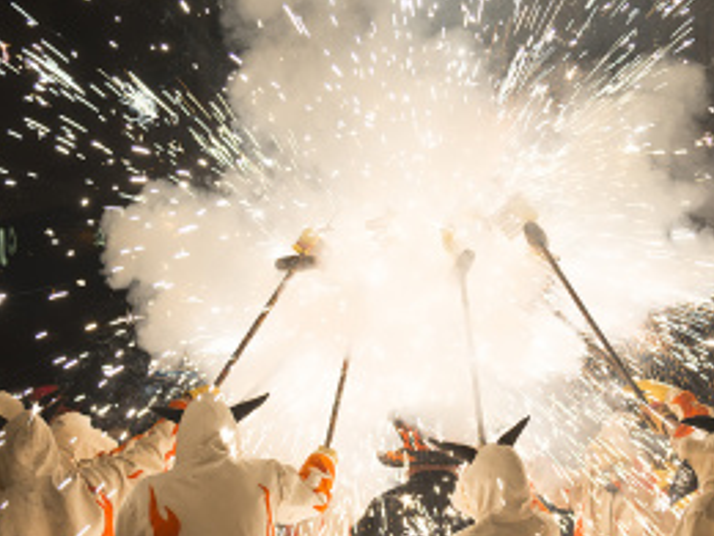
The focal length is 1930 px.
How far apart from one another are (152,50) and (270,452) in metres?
11.5

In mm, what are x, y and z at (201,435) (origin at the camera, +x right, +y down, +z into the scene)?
(-540, 582, 6693)

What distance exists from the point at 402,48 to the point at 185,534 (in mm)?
4194

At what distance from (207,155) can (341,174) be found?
47.8 inches

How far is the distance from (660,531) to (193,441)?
2.45 meters

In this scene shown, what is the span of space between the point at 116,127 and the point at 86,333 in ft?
8.67

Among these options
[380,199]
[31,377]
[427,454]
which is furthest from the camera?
[31,377]

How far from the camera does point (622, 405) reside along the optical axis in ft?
31.1

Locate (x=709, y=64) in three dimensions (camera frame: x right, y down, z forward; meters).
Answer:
(2.89, -1.66, 16.00)

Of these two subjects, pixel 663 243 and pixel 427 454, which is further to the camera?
pixel 663 243

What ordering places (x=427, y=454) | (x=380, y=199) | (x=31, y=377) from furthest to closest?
(x=31, y=377) → (x=380, y=199) → (x=427, y=454)

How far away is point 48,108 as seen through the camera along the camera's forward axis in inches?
989

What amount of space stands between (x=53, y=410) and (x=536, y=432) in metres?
2.83

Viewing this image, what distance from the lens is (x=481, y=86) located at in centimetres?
1001

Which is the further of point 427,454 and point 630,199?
point 630,199

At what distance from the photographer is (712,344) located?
1527 centimetres

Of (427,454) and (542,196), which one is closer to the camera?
(427,454)

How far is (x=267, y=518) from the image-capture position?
263 inches

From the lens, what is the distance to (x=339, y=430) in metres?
9.44

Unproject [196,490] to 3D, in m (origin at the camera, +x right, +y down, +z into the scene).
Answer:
(-0.55, 0.77, 6.62)

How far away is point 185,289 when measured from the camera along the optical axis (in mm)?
9456

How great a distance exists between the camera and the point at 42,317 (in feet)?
72.4

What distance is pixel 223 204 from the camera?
9579 mm
